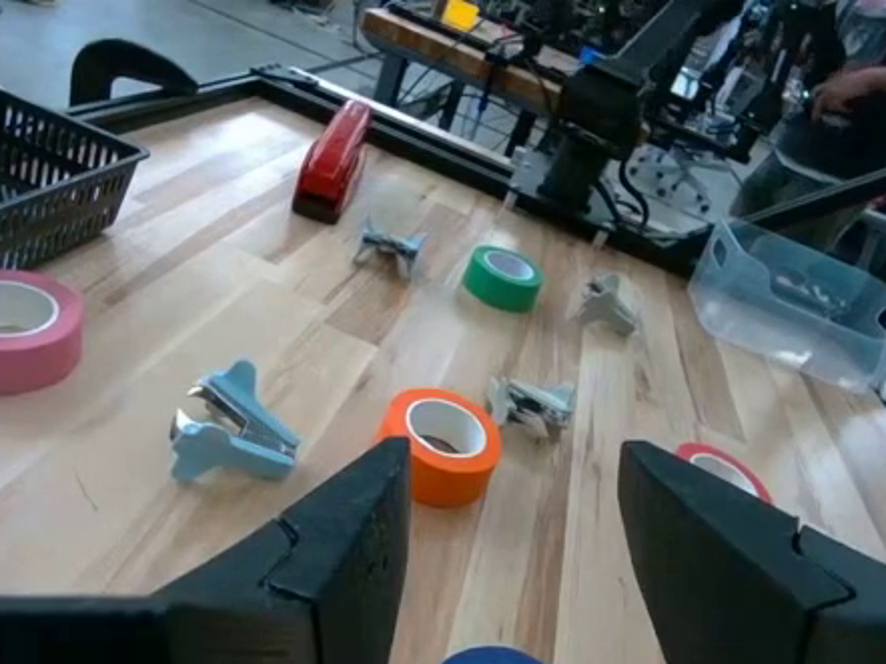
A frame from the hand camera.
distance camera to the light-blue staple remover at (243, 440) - 286 mm
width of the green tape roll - 61 mm
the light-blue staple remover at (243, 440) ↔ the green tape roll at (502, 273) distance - 280 mm
